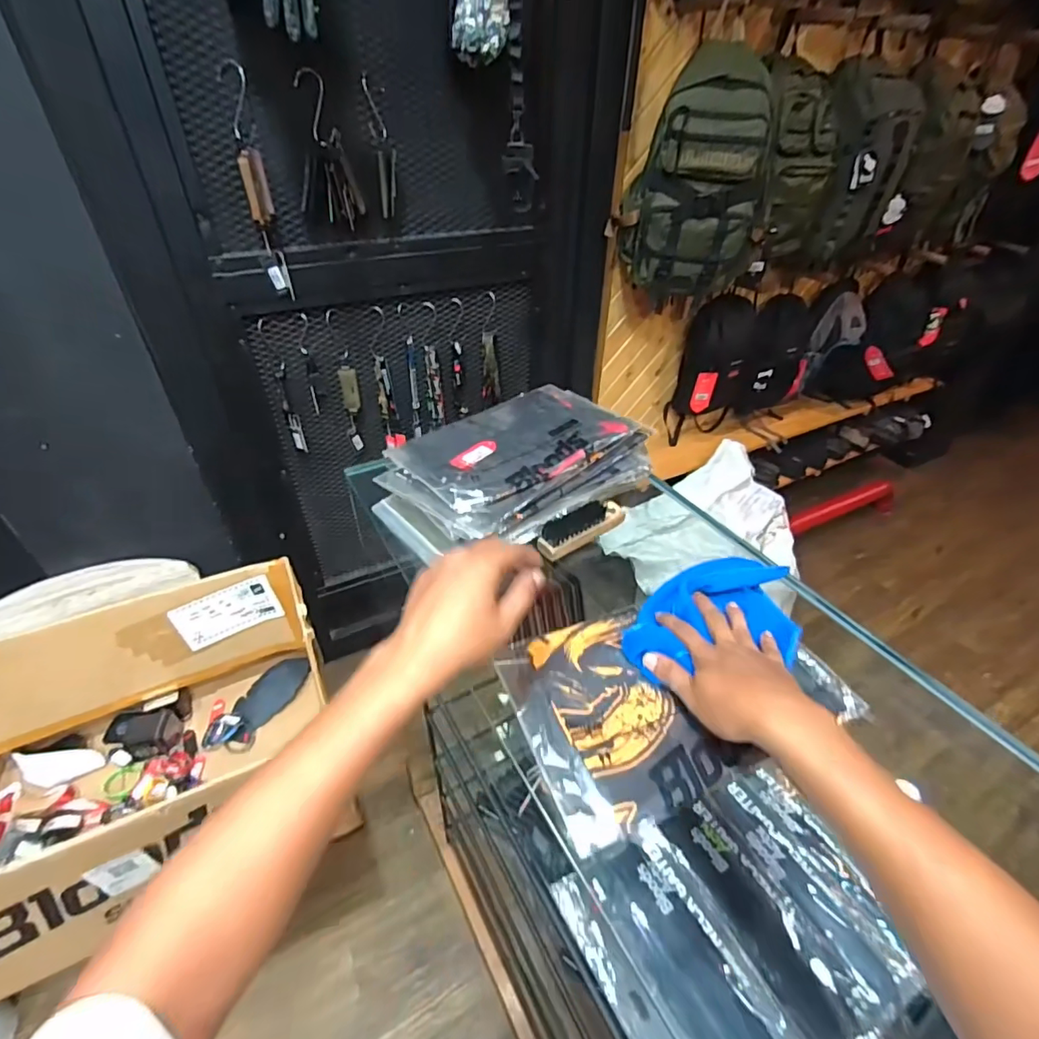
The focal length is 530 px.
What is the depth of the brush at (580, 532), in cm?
64.9
